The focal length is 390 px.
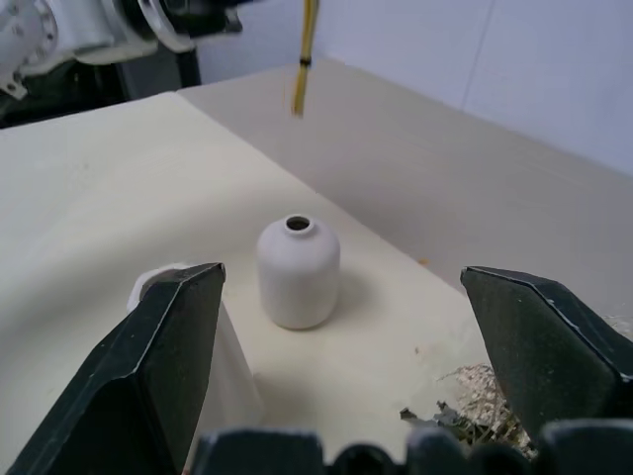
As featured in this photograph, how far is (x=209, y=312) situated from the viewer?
9.1 centimetres

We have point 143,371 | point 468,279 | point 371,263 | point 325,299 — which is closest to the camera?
point 143,371

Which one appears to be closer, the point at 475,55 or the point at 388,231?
the point at 388,231

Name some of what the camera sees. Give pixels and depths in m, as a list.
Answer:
- round vase (298, 269): 0.308 m

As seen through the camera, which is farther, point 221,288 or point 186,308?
point 221,288

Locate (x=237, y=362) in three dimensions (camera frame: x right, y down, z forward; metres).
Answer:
(-0.044, 0.075, 0.232)

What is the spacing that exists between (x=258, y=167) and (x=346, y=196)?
141mm

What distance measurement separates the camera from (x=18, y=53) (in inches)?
9.70

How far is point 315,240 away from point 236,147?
0.357 metres

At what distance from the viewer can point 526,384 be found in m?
0.076

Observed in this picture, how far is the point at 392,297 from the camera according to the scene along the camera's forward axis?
39.0 cm

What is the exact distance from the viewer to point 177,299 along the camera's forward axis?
0.071 metres

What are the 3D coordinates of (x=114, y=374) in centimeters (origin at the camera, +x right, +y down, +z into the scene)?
(-2.9, 2.0, 5.7)

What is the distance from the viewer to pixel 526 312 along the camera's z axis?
0.248ft

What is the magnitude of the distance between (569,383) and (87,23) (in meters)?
0.314

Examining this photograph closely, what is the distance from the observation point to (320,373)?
0.321m

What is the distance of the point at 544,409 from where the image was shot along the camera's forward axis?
7.1 centimetres

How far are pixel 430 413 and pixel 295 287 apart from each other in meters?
0.143
